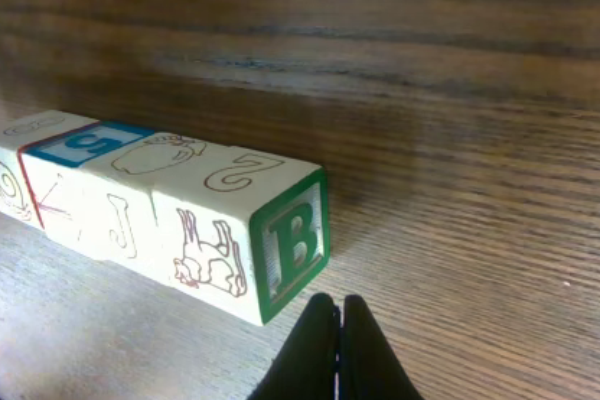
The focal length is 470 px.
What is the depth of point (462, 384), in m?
0.121
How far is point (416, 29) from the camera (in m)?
0.094
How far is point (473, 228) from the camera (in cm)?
10.3
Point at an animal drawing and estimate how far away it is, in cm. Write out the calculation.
Pixel: (168, 149)
Endpoints: (115, 167), (197, 140)
Apparent span = √((197 - 115)² + (167 - 140)²) = 86 px
Real span ≈ 2.4 cm
Depth = focal length · real span / apparent span = 470 · 2.4 / 86 = 13.1 cm
